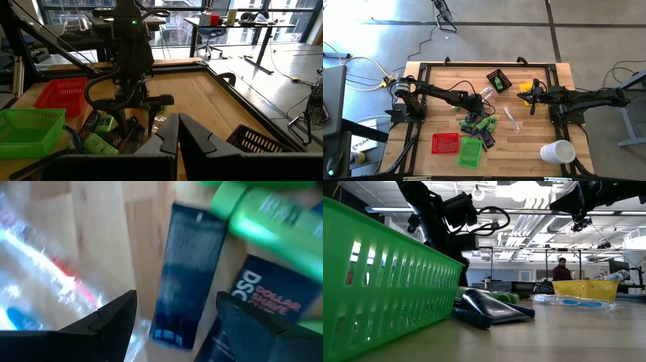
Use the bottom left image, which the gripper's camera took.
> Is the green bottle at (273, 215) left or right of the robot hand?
From what I can see, right.
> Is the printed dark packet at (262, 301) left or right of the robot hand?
From what I can see, right.
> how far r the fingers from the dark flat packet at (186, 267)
Estimated at 2.5 centimetres.
